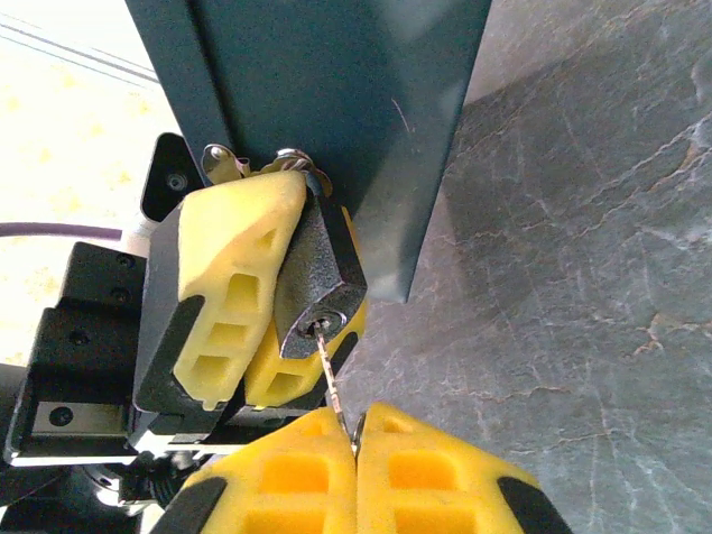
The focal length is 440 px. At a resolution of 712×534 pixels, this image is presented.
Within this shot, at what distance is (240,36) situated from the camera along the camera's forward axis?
9.3cm

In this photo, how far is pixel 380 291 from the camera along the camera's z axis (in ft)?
0.583

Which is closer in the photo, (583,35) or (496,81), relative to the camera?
(583,35)

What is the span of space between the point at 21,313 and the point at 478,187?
0.783 m

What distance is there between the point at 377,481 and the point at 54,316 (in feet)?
0.404

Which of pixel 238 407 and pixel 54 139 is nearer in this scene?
pixel 238 407

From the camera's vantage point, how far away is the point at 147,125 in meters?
0.822

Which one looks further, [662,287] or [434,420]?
[434,420]

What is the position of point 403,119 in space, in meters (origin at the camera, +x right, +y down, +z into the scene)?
(0.011, -0.035, 0.104)

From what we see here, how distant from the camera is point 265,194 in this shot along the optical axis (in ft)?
0.359

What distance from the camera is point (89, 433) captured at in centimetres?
12.9

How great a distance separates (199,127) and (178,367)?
0.063 m

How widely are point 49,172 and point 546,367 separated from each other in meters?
0.856

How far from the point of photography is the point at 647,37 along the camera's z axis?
146mm

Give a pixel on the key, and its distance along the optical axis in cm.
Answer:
(330, 374), 9.9 cm

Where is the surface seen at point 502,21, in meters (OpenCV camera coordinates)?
(0.075, -0.125, 0.219)

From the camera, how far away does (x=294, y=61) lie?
0.312ft

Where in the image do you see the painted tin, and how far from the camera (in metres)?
[334, 89], 0.099 metres

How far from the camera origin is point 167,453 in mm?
151

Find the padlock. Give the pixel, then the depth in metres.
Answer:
(320,279), 0.101 metres
